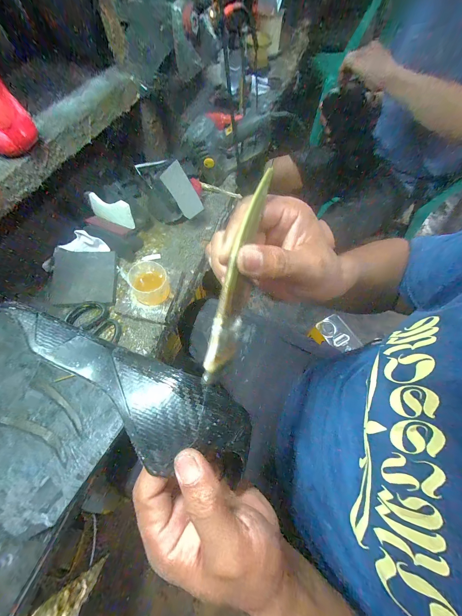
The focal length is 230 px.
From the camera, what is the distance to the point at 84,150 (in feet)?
1.677

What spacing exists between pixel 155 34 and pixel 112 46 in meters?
0.096

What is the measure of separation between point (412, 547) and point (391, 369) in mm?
137

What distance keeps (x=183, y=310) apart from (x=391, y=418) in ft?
1.211

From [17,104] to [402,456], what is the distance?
2.413ft

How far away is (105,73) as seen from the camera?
509mm

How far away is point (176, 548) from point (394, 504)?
16.6cm

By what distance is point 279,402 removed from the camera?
0.292 metres

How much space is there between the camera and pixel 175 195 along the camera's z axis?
0.502 m

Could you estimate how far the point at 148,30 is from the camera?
0.464 metres

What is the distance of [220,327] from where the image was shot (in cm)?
14.0

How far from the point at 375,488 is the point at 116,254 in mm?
538

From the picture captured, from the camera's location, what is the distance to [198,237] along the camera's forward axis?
0.545 meters

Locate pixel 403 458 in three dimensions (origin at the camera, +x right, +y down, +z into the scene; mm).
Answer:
(143, 126, 183)

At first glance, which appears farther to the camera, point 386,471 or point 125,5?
point 125,5

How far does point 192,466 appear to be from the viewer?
0.431 feet

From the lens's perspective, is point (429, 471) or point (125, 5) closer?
point (429, 471)

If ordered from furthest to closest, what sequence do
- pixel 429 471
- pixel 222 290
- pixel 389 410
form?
pixel 389 410 → pixel 429 471 → pixel 222 290

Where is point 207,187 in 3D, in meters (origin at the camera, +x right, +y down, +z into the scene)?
(-0.062, -0.300, 0.593)

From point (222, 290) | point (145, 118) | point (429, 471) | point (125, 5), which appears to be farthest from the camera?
point (145, 118)

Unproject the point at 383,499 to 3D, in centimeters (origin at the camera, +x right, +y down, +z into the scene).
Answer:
(12.5, 15.8, 18.0)

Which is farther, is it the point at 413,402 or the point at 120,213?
the point at 120,213

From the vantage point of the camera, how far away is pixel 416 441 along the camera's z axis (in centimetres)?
18.3
